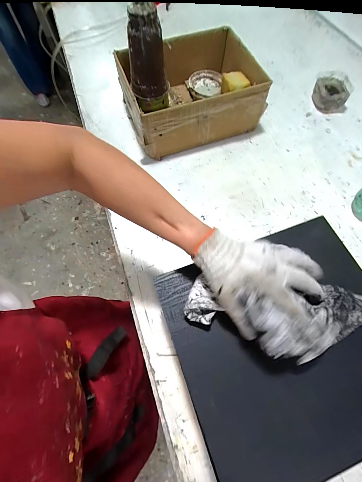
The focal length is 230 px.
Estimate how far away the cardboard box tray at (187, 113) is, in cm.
61.8
